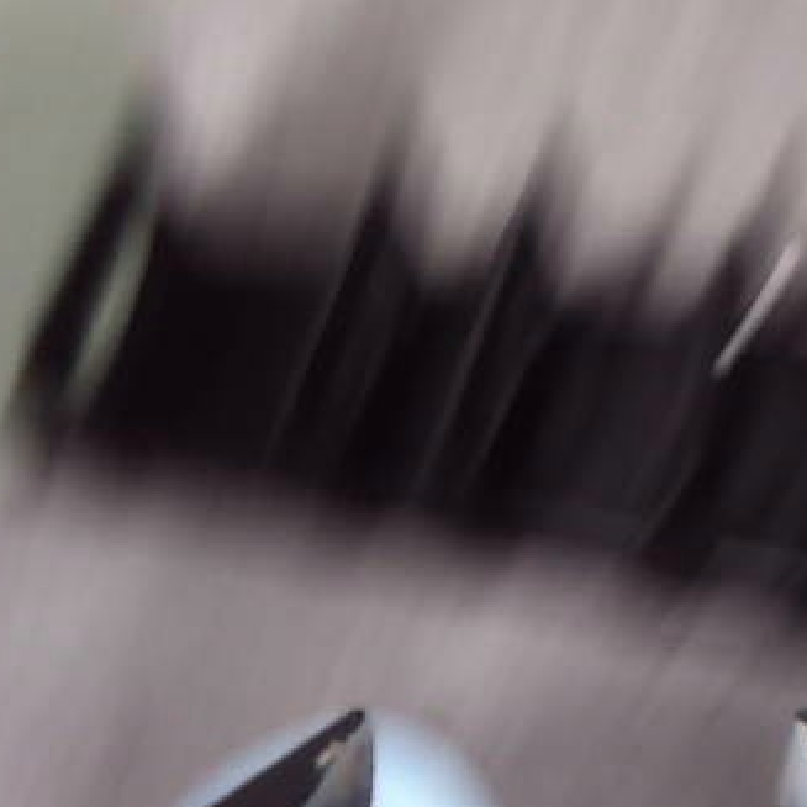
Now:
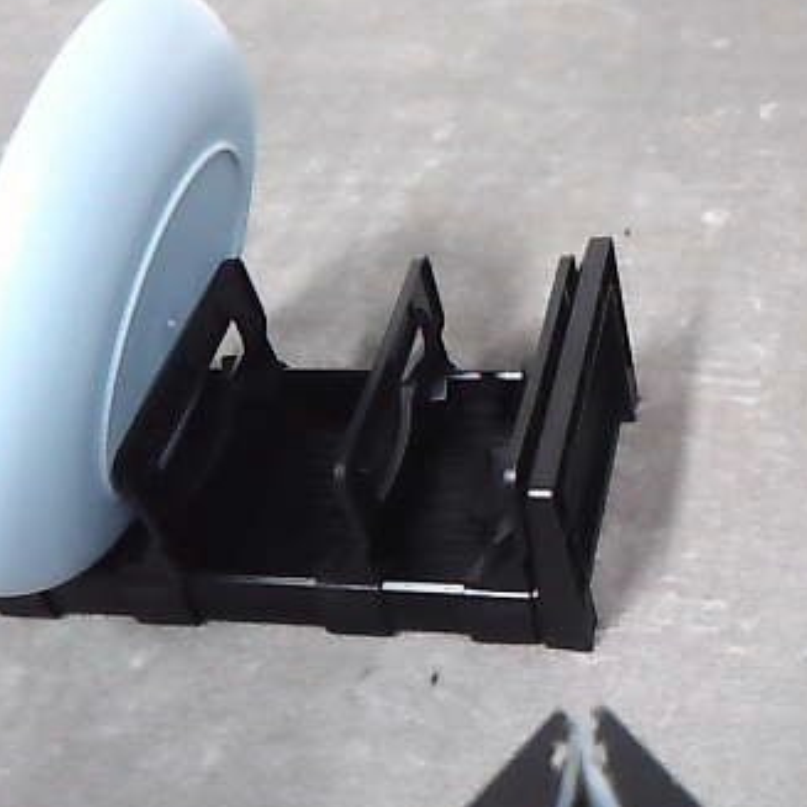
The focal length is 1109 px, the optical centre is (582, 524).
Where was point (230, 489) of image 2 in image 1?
[524, 448]
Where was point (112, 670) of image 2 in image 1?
[417, 628]
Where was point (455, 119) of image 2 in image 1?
out of view
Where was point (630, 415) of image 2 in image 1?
out of view
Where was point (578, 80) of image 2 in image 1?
out of view
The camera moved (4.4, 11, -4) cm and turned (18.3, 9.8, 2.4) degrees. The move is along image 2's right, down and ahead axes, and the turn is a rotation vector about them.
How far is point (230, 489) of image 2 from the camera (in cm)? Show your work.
In image 1: (524, 448)
Lens distortion: small
Without the rotation = (524, 448) rotated by (-18.3, -9.8, -2.4) degrees = (328, 819)
Disparity in y = 819 - 489 = 330 px
Pixels from centre = 819 - 524 = 295 px
Depth = (focal length · move down - pixels from centre · move ahead) / disparity = (1109 · 11 - 295 · (-4)) / 330 = (12199 - (-1180)) / 330 = 13379 / 330 = 40.5 cm
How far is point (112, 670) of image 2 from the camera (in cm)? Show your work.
In image 1: (417, 628)
Lens distortion: small
Without the rotation = (417, 628) rotated by (-18.3, -9.8, -2.4) degrees = (203, 1037)
Disparity in y = 1037 - 670 = 367 px
Pixels from centre = 1037 - 524 = 513 px
Depth = (focal length · move down - pixels from centre · move ahead) / disparity = (1109 · 11 - 513 · (-4)) / 367 = (12199 - (-2052)) / 367 = 14251 / 367 = 38.8 cm
